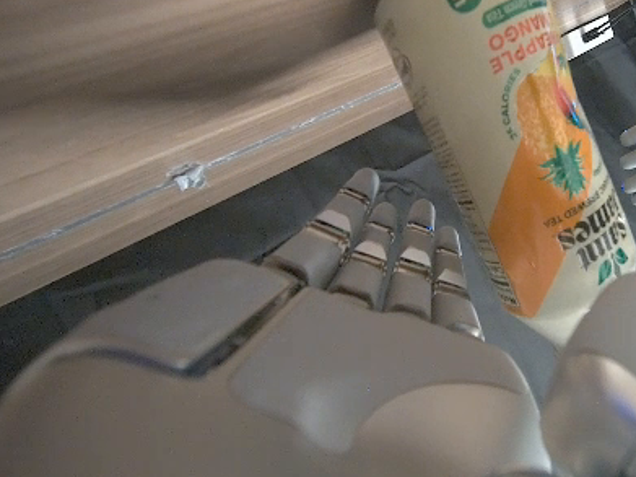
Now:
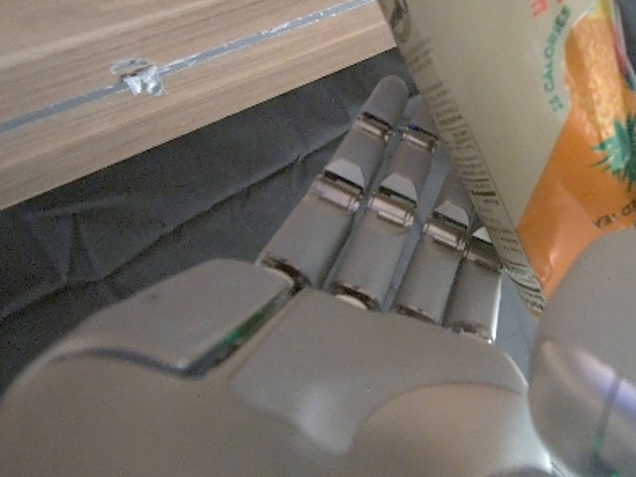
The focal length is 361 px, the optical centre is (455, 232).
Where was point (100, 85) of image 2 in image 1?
[152, 186]
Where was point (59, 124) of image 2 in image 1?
[109, 219]
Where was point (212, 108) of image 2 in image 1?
[234, 186]
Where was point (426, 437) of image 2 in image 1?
moved
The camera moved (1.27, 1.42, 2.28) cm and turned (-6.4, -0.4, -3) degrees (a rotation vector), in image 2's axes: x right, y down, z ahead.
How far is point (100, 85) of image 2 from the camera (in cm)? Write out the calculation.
Same point in image 1: (152, 186)
Lens distortion: small, but non-square pixels can throw off triangulation
Estimated depth ≈ 20.4 cm
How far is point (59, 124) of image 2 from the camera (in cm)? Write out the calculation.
Same point in image 1: (109, 219)
Lens distortion: small, but non-square pixels can throw off triangulation
Estimated depth ≈ 23.2 cm
